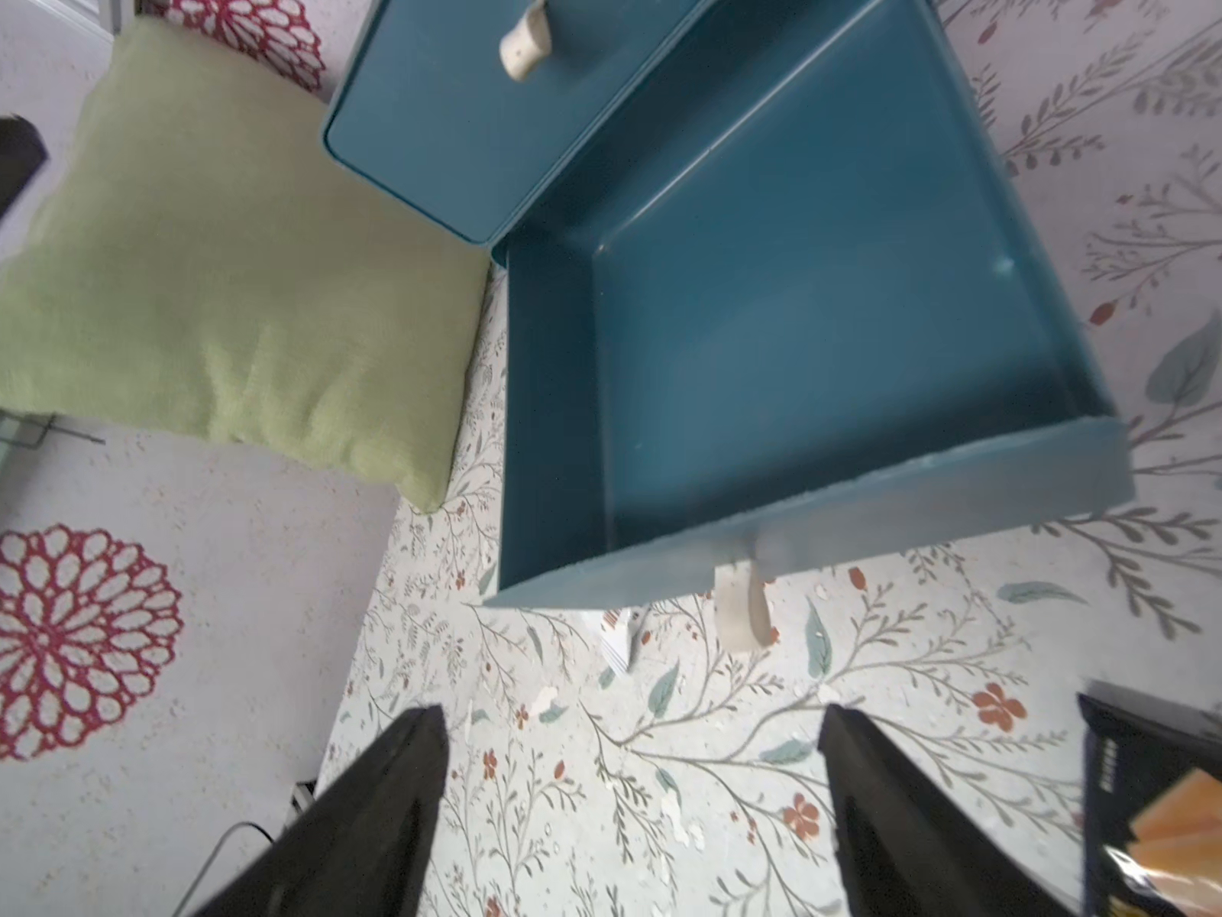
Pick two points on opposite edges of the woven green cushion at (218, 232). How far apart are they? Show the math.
Actual span ≈ 37.1 cm
Edges: (175, 431), (255, 63)
Span in the image = √((255 − 175)² + (431 − 63)²) = 377 px
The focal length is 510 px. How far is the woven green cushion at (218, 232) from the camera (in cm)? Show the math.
Distance = focal length × actual span / span in the image = 510 × 37.1 / 377 = 50.2 cm
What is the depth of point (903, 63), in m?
0.18
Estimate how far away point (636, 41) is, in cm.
17.1
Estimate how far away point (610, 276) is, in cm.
28.5
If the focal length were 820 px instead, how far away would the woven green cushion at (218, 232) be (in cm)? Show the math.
Distance = focal length × actual span / span in the image = 820 × 37.1 / 377 = 80.7 cm
